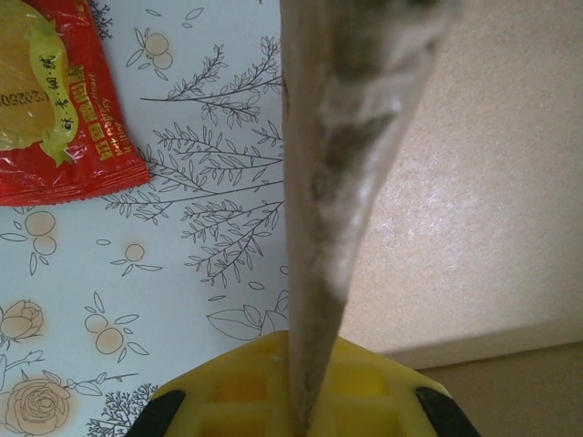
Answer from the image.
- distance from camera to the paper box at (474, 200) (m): 0.154
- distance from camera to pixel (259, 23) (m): 0.162
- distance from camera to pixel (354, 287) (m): 0.153
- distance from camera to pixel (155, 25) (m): 0.158
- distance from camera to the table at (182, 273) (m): 0.163
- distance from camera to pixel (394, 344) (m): 0.159
